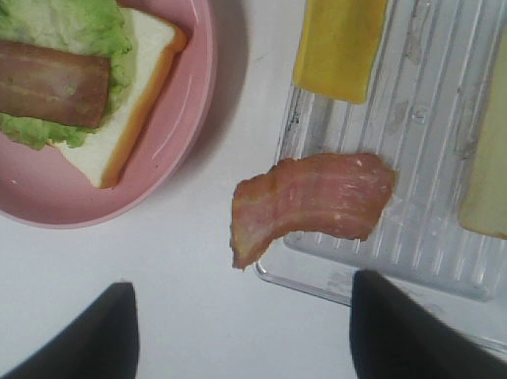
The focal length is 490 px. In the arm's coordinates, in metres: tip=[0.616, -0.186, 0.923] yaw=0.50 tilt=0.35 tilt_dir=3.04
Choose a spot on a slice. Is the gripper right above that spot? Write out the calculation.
Slice: at (505, 206)
Where the gripper would land: (311, 197)
Error right in the picture ≈ 0.089 m
Error up in the picture ≈ 0.005 m
Picture right, in the arm's axes = (cos(yaw), sin(yaw)) = (cos(0.50), sin(0.50)) = (0.878, 0.479)
Picture up, in the arm's axes = (-sin(yaw), cos(yaw)) = (-0.479, 0.878)
Move = error right · picture right + error up · picture up = 0.089 · (0.878, 0.479) + 0.005 · (-0.479, 0.878) = (0.076, 0.047) m
Goal = tip + move = (0.616, -0.186) + (0.076, 0.047) = (0.692, -0.139) m
Distance to move = √(0.076² + 0.047²) = 0.089 m
Lined up (within 0.02 m)? 0.089 ≥ 0.02, so no
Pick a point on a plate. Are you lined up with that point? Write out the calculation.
Plate: at (34, 187)
Where the gripper would land: (311, 197)
Error right in the picture ≈ -0.183 m
Error up in the picture ≈ -0.007 m, after correcting for the viewing angle (in raw pixels, the point is above the landing spot)
Picture right, in the arm's axes = (cos(yaw), sin(yaw)) = (cos(0.50), sin(0.50)) = (0.878, 0.479)
Picture up, in the arm's axes = (-sin(yaw), cos(yaw)) = (-0.479, 0.878)
Move = error right · picture right + error up · picture up = -0.183 · (0.878, 0.479) + (-0.007) · (-0.479, 0.878) = (-0.157, -0.094) m
Goal = tip + move = (0.616, -0.186) + (-0.157, -0.094) = (0.459, -0.280) m
Distance to move = √((-0.157)² + (-0.094)²) = 0.183 m
Lined up (within 0.02 m)? 0.183 ≥ 0.02, so no
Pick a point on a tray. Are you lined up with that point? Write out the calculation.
Tray: at (483, 284)
Where the gripper would land: (311, 197)
Error right in the picture ≈ 0.093 m
Error up in the picture ≈ -0.047 m
Picture right, in the arm's axes = (cos(yaw), sin(yaw)) = (cos(0.50), sin(0.50)) = (0.878, 0.479)
Picture up, in the arm's axes = (-sin(yaw), cos(yaw)) = (-0.479, 0.878)
Move = error right · picture right + error up · picture up = 0.093 · (0.878, 0.479) + (-0.047) · (-0.479, 0.878) = (0.104, 0.003) m
Goal = tip + move = (0.616, -0.186) + (0.104, 0.003) = (0.720, -0.183) m
Distance to move = √(0.104² + 0.003²) = 0.104 m
Lined up (within 0.02 m)? 0.104 ≥ 0.02, so no
